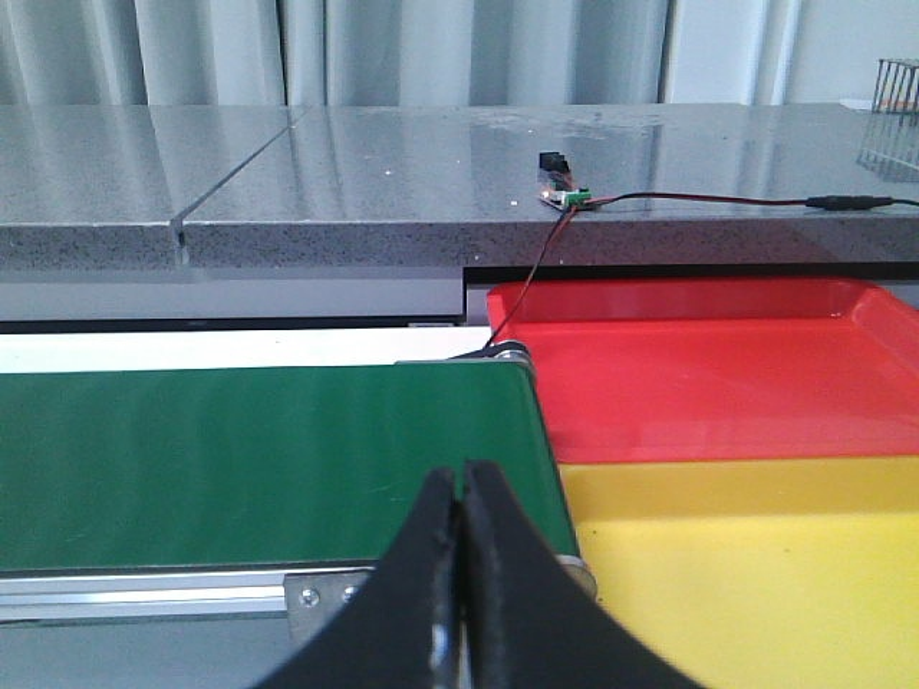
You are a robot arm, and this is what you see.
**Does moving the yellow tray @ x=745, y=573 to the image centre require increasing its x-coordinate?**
no

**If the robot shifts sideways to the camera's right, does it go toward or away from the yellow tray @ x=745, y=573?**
toward

